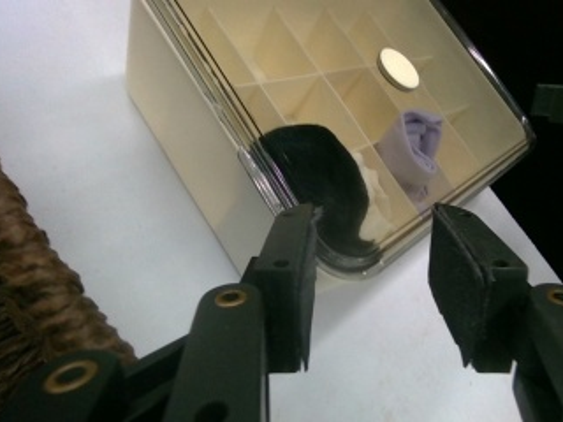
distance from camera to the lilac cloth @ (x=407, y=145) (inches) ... 9.6
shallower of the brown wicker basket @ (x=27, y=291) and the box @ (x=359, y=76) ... brown wicker basket
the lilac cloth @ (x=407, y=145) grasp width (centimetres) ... 3.9
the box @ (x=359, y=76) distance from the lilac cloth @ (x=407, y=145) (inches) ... 4.0
